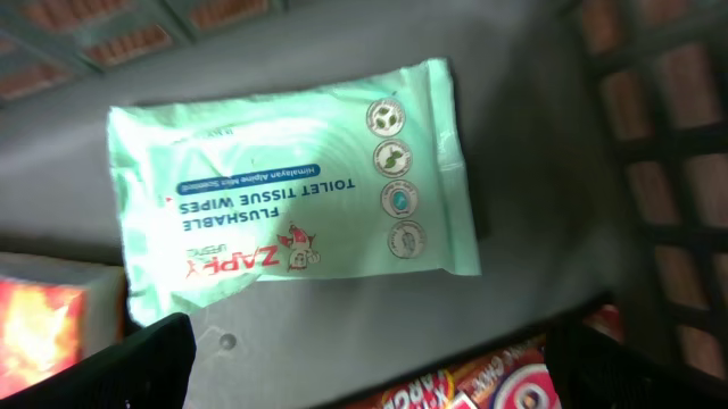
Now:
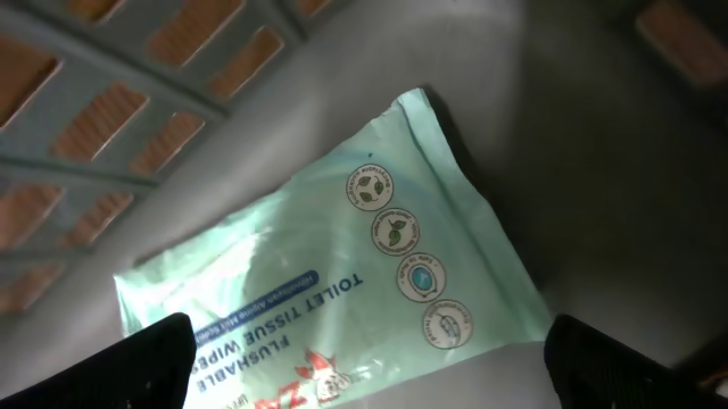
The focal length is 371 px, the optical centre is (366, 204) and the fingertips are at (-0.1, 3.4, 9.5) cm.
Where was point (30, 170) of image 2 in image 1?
out of view
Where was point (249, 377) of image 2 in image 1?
[234, 231]
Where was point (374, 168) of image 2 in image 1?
[394, 104]
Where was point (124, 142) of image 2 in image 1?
out of view
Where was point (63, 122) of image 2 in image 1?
out of view
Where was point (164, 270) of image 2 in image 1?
[176, 119]
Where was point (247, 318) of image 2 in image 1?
[248, 183]
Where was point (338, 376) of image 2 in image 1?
[311, 252]
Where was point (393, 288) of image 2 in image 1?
[376, 199]
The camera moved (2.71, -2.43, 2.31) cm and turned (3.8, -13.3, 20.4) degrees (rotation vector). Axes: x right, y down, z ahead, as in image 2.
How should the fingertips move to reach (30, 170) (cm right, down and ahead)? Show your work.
In image 1: out of view, so can't triangulate
Depth by eye ~ 8.9 cm
Right of the camera ~ -8.2 cm
Down from the camera ~ -0.8 cm
Offset = (right, down, depth) - fingertips = (-8.2, -0.8, 8.9) - (-0.1, 3.4, 9.5) = (-8.1, -4.2, -0.6) cm
Between the fingers? no
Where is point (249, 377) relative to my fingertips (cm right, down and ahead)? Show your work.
In image 1: (234, 231)
Lens distortion: small
With the camera's turn undone = (234, 231) rotated by (-3.8, 13.3, -20.4) degrees = (344, 282)
Parallax in x = 344 - 249 = 95 px
Pixels from centre = 344 - 366 = -22 px
Depth = (focal length * move right - pixels from centre * move ahead) / parallax = (371 * 2.71 - (-22) * 2.31) / 95 = (1005.41 - (-50.82)) / 95 = 1056.23 / 95 = 11.1 cm
Right of the camera = (x - centre x) * depth / focal length = (249 - 366) * 11.1 / 371 = -3.5 cm
Down from the camera = (y - centre y) * depth / focal length = (377 - 204) * 11.1 / 371 = 5.2 cm
Offset = (right, down, depth) - fingertips = (-3.5, 5.2, 11.1) - (-0.1, 3.4, 9.5) = (-3.4, 1.8, 1.6) cm
Between the fingers? no
